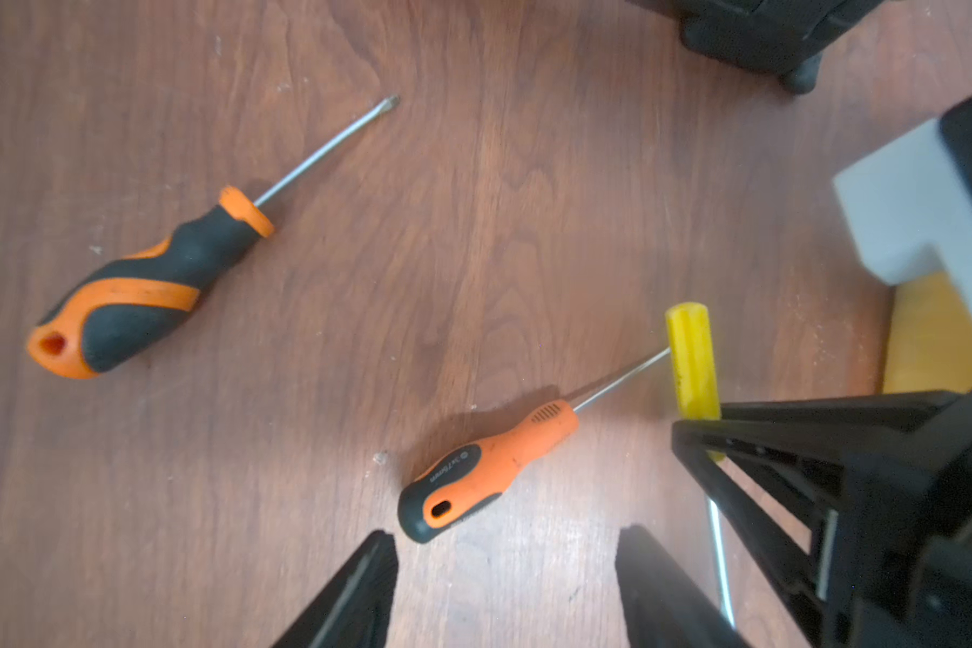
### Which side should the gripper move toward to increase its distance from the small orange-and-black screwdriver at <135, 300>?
right

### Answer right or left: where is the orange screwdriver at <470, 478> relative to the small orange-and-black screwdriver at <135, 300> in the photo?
right

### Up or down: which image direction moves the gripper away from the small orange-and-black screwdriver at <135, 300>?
down

